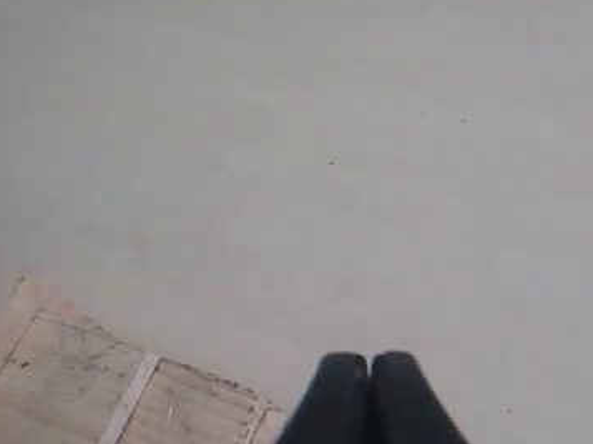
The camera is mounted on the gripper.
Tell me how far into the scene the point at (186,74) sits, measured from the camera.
51.2 centimetres
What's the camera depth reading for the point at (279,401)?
38.5 centimetres
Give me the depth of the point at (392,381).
10.5 centimetres
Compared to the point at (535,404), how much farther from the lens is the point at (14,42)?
22.8 centimetres
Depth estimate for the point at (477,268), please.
38.8 centimetres
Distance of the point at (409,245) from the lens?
40.5 centimetres
